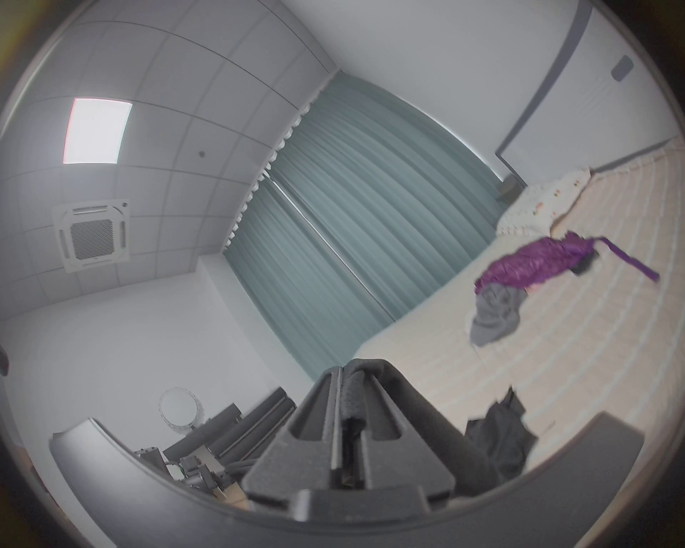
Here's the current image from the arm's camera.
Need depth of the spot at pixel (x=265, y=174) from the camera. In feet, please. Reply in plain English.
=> About 7.5 ft from the camera.
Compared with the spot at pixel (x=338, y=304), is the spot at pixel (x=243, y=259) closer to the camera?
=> No
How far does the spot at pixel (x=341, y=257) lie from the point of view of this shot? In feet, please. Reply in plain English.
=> Somewhere near 6.6 ft.
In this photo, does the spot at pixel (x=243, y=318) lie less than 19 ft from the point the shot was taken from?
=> Yes
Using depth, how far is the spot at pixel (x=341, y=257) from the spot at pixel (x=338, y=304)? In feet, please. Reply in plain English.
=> I get 1.8 ft.
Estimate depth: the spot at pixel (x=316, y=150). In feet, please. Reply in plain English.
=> About 6.3 ft from the camera.
